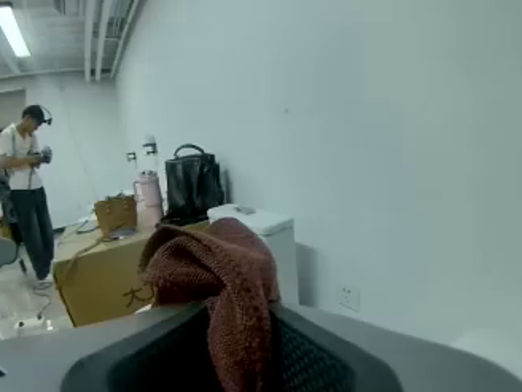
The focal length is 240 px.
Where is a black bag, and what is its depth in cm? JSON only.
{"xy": [193, 176], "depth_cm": 107.1}
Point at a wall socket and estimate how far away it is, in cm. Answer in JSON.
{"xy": [349, 295], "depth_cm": 68.1}
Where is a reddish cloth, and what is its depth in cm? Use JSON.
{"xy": [225, 266], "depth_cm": 9.9}
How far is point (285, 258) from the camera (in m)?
0.69
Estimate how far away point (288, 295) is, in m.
0.71
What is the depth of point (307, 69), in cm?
68.4
